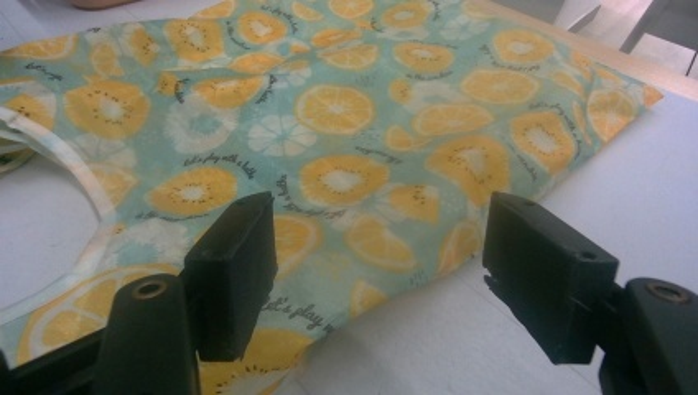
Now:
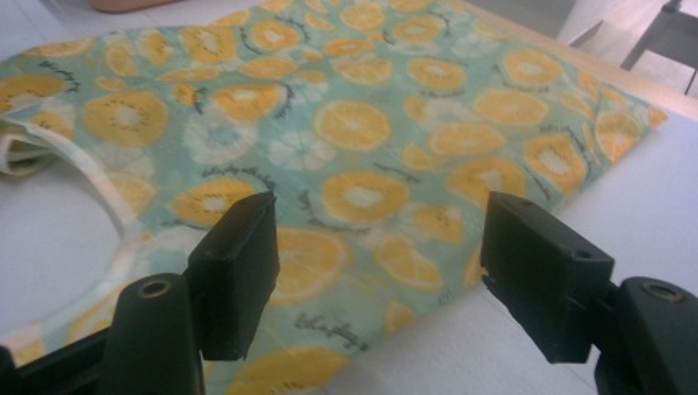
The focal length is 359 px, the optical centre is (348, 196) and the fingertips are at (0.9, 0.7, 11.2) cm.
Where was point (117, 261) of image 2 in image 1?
[86, 254]
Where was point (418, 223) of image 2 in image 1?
[394, 202]
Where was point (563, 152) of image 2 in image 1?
[552, 130]
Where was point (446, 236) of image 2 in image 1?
[422, 215]
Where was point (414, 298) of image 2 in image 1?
[383, 278]
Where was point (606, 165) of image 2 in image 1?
[598, 145]
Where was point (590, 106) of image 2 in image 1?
[581, 83]
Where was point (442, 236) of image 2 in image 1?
[417, 215]
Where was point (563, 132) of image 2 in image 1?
[553, 109]
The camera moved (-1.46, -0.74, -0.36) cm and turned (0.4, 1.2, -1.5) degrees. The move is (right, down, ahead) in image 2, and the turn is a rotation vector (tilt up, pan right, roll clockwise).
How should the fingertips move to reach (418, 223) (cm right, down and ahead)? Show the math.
In image 1: (394, 202)
Lens distortion: small
Corrected for the turn = (394, 202) rotated by (-0.4, -1.2, 1.5) degrees = (386, 206)
Disparity in x = 386 − 418 = -32 px
Pixels from centre = 386 − 348 = 38 px
Depth = (focal length × move right − pixels from centre × move ahead) / disparity = (359 × (-1.46) − 38 × (-0.36)) / (-32) = (-524.14 − (-13.68)) / (-32) = -510.46 / (-32) = 16.0 cm
Right of the camera = (x − centre x) × depth / focal length = (418 − 348) × 16.0 / 359 = 3.1 cm
Down from the camera = (y − centre y) × depth / focal length = (223 − 196) × 16.0 / 359 = 1.2 cm
From the fingertips = (right, down, depth) − fingertips = (3.1, 1.2, 16.0) − (0.9, 0.7, 11.2) = (2.2, 0.5, 4.8) cm
Between the fingers? no
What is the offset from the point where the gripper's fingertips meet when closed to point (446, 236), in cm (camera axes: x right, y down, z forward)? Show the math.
In image 1: (422, 215)
Lens distortion: small
Corrected for the turn = (422, 215) rotated by (-0.4, -1.2, 1.5) degrees = (414, 219)
Disparity in x = 414 − 446 = -32 px
Pixels from centre = 414 − 348 = 66 px
Depth = (focal length × move right − pixels from centre × move ahead) / disparity = (359 × (-1.46) − 66 × (-0.36)) / (-32) = (-524.14 − (-23.76)) / (-32) = -500.38 / (-32) = 15.6 cm
Right of the camera = (x − centre x) × depth / focal length = (446 − 348) × 15.6 / 359 = 4.3 cm
Down from the camera = (y − centre y) × depth / focal length = (236 − 196) × 15.6 / 359 = 1.7 cm
From the fingertips = (right, down, depth) − fingertips = (4.3, 1.7, 15.6) − (0.9, 0.7, 11.2) = (3.4, 1.0, 4.4) cm
Between the fingers? no
